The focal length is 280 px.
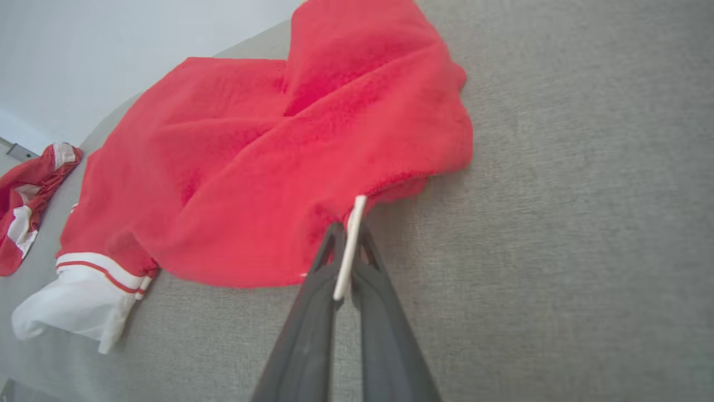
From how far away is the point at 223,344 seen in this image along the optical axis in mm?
165

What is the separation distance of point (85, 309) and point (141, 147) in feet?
0.459

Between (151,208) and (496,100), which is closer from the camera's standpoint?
(496,100)

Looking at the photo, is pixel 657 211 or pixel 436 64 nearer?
pixel 657 211

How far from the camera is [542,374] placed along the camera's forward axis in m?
0.102

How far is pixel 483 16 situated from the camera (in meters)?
0.196

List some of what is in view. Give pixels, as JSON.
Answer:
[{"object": "white label", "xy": [347, 252]}]

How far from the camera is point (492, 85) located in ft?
0.537

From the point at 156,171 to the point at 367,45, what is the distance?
7.10 inches

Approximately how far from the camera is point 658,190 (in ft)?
0.358

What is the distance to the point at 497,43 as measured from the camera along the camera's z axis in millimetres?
177

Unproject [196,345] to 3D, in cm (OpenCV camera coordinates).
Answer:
(-10.6, 8.1, 17.4)

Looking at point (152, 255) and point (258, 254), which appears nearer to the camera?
point (258, 254)

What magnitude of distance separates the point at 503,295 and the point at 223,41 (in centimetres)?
71.1

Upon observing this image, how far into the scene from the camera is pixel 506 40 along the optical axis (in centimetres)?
17.6

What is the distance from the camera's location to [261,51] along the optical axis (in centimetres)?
32.8

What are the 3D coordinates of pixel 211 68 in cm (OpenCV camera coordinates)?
(-12.4, -12.8, 22.3)

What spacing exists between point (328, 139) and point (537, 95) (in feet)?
0.393
